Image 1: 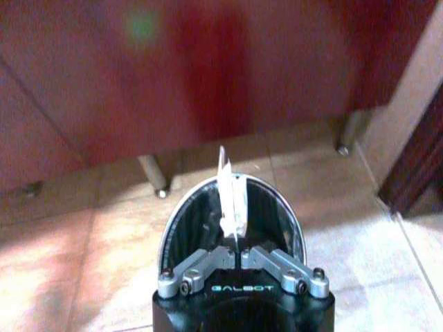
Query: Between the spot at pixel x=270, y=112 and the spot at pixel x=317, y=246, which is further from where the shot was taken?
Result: The more distant is the spot at pixel x=317, y=246.
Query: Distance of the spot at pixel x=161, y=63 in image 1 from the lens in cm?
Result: Its depth is about 41.1cm.
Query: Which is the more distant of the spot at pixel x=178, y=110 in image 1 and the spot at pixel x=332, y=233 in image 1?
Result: I think the spot at pixel x=332, y=233 in image 1.
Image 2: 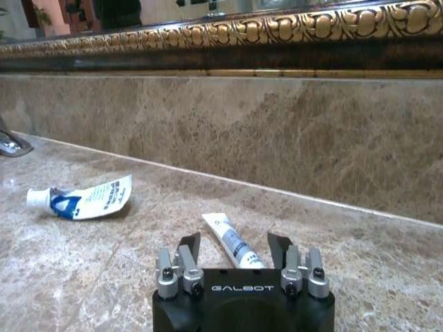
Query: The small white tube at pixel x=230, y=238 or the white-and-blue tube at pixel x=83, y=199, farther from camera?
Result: Looks like the white-and-blue tube.
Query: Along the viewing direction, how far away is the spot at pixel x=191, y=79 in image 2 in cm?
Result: Estimated at 34.2cm.
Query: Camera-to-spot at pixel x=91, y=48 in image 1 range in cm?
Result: It's about 37.6cm away.
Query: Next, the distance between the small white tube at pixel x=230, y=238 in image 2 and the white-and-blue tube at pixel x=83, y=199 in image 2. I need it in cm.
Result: My estimate is 24.4cm.
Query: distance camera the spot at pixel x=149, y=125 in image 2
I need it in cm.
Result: The spot at pixel x=149, y=125 in image 2 sits about 41.2cm away.
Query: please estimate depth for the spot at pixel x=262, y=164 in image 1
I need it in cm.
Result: Approximately 74.9cm.
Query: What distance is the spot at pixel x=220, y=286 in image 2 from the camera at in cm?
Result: Its depth is about 12.9cm.
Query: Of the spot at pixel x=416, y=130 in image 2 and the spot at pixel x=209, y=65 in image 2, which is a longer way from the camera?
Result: Probably the spot at pixel x=209, y=65 in image 2.
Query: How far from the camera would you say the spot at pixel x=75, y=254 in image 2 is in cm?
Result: 27.9cm, roughly.
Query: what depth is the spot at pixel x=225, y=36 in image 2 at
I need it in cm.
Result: I'd say 28.5cm.
